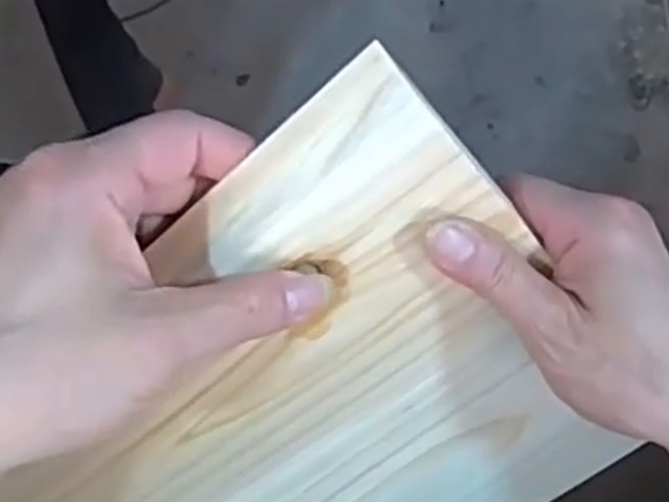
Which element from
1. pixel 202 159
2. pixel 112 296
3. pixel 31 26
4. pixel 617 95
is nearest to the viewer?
pixel 112 296

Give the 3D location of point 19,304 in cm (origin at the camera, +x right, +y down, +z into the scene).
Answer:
(-9.0, 1.7, 28.1)

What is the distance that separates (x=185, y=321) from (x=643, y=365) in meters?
0.162

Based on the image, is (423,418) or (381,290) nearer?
(381,290)

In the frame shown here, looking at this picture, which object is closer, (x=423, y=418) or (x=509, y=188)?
(x=509, y=188)

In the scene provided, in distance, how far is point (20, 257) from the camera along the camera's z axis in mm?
286

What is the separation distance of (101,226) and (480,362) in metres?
0.161

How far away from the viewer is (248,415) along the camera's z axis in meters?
0.376

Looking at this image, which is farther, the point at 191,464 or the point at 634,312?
the point at 191,464

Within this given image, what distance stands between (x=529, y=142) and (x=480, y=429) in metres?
1.109

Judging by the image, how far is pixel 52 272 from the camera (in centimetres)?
28.4

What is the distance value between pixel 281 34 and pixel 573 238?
1232mm

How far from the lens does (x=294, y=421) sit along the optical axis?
38.4cm

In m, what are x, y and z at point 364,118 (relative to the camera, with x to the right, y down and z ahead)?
(0.011, -0.045, 0.315)

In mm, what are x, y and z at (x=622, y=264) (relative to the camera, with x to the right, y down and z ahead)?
(106, 5, 318)

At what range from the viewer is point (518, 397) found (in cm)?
38.5

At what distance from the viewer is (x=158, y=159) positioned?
1.021 feet

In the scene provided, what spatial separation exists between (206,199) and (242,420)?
0.319 feet

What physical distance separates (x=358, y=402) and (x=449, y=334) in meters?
0.051

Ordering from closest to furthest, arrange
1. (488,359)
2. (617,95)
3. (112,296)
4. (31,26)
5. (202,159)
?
(112,296) → (202,159) → (488,359) → (31,26) → (617,95)

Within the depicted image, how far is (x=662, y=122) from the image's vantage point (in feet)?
4.700

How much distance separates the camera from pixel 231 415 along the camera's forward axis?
1.225 feet

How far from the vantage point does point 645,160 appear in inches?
55.96
